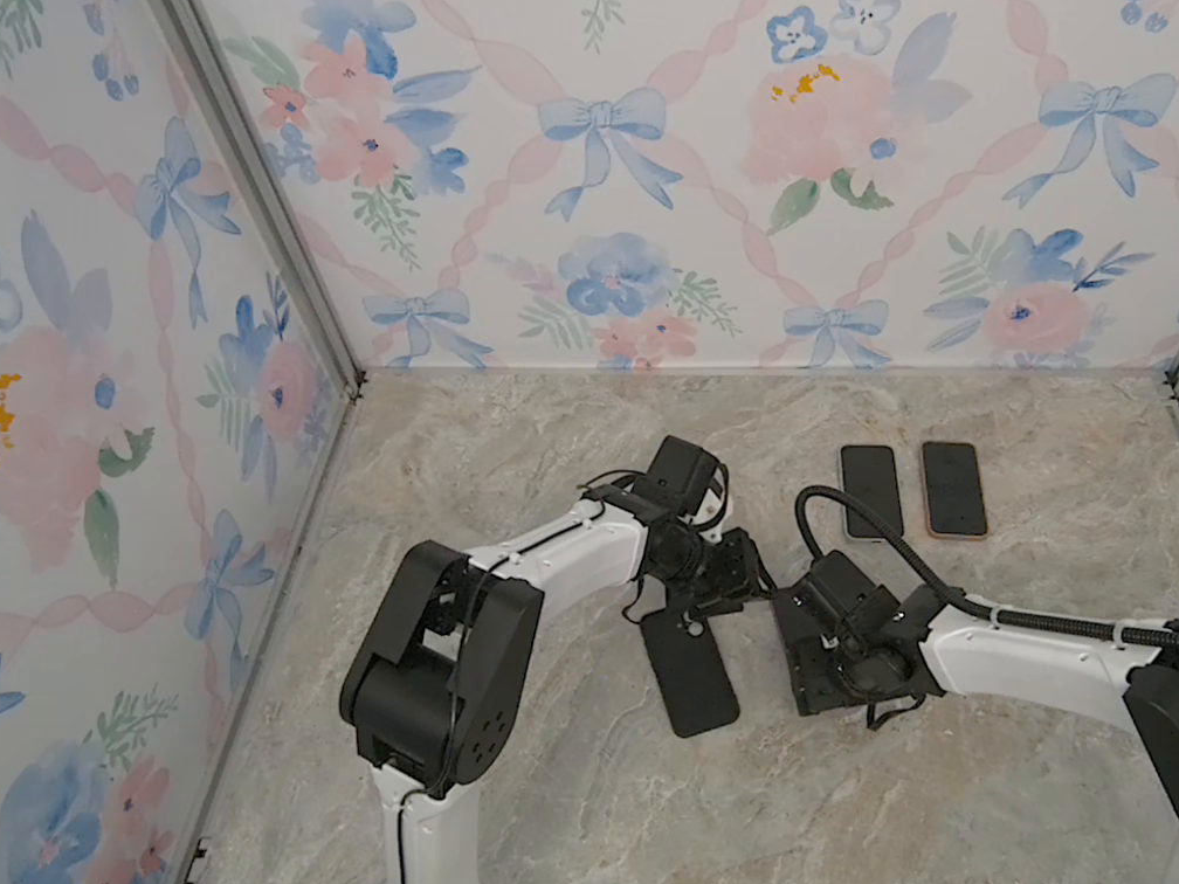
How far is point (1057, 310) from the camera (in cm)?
119.1
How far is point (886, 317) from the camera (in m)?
1.205
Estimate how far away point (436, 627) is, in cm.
57.0
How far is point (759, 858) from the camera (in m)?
0.833
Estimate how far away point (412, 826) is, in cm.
56.6
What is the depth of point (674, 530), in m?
0.711
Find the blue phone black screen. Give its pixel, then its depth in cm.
(871, 487), 110.3 cm
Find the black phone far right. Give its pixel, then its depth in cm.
(955, 506), 108.6 cm
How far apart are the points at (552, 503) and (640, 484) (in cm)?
32.6
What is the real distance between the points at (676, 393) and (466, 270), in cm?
32.1
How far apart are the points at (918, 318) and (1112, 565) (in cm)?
41.2
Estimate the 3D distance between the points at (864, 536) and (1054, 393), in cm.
38.5
